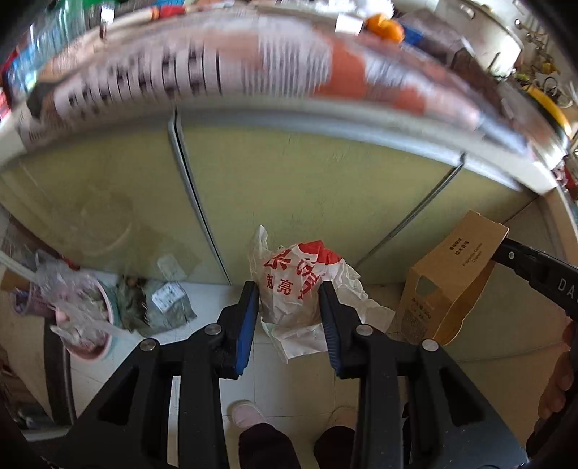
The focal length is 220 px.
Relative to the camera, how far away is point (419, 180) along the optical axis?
0.28 metres

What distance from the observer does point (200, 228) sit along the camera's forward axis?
15.24 inches

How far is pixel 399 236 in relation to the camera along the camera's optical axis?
17.12 inches

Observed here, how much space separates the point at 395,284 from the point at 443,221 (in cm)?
46.9

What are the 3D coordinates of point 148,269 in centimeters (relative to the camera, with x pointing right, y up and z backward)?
(-43.0, -11.1, -57.3)

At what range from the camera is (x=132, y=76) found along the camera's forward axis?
0.11 m

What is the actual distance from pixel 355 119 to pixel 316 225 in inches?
9.02

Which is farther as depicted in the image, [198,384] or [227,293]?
[227,293]

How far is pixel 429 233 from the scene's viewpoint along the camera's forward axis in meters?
0.43

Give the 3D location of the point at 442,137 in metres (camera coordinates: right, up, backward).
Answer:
(0.180, 0.112, -0.199)

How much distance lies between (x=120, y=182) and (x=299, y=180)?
266mm

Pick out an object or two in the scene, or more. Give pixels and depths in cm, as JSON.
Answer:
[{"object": "pink slipper", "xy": [245, 412], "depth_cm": 52.2}, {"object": "pale tiled floor", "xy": [289, 382], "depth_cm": 62.9}]

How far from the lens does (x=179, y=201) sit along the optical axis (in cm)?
31.1

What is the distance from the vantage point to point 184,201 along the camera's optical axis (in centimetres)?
31.3

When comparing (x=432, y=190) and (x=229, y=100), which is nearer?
(x=229, y=100)

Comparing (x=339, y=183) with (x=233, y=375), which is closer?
(x=233, y=375)

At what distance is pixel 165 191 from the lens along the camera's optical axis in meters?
0.29

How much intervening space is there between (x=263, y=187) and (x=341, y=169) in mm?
108
